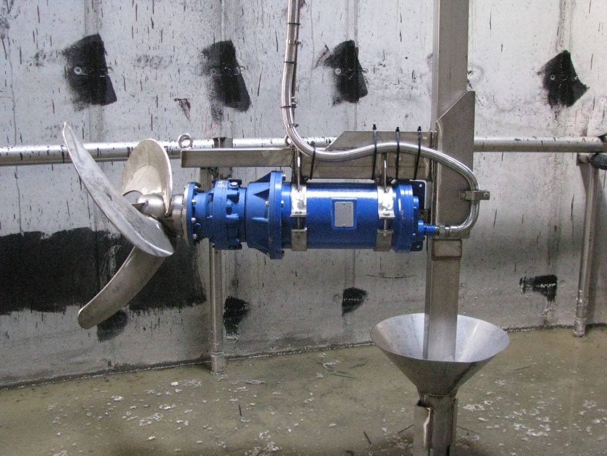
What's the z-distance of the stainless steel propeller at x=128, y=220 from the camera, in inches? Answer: 102in
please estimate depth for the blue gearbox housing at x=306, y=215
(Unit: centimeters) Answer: 280cm
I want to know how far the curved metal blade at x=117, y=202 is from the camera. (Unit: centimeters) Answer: 259cm
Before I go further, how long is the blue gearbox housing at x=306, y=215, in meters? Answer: 0.92m
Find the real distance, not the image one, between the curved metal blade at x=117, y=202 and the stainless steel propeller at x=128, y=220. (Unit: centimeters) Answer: 7cm
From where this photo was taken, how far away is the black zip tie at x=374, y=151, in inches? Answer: 110in
